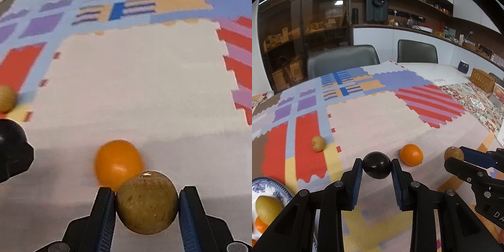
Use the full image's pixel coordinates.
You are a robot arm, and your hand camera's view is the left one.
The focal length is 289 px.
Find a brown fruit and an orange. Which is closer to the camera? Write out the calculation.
Brown fruit: at (148, 204), depth ≈ 11.0 cm
Orange: at (118, 161), depth ≈ 17.0 cm
Depths: 11.0 < 17.0
Answer: brown fruit
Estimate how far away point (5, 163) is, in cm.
13.7
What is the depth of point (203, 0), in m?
0.36
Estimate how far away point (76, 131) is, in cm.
23.0
